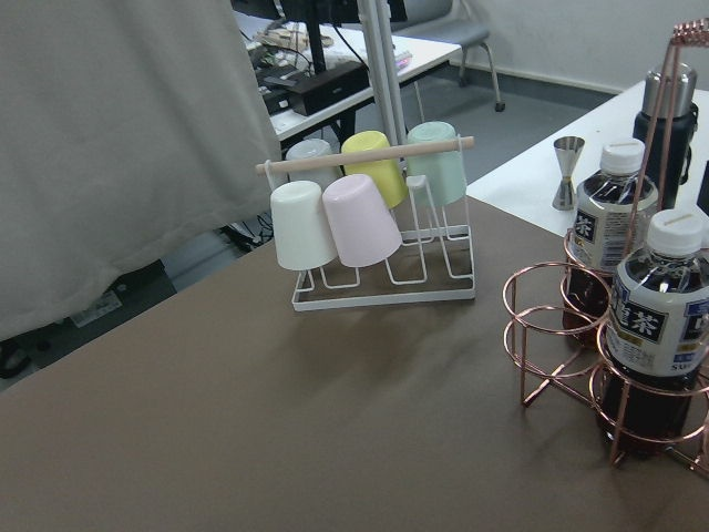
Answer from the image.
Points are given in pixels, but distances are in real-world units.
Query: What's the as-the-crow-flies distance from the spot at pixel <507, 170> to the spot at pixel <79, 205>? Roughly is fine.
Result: 0.80 m
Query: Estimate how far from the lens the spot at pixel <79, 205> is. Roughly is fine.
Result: 0.89 m
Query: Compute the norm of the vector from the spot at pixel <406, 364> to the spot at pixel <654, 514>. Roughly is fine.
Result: 0.26 m
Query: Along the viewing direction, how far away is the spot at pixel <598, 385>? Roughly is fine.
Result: 0.48 m
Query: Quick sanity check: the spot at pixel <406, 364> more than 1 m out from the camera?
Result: no
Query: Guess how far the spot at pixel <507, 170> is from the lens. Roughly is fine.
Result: 1.03 m
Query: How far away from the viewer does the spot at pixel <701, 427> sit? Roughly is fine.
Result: 0.42 m
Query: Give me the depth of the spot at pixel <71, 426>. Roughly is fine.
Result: 0.59 m
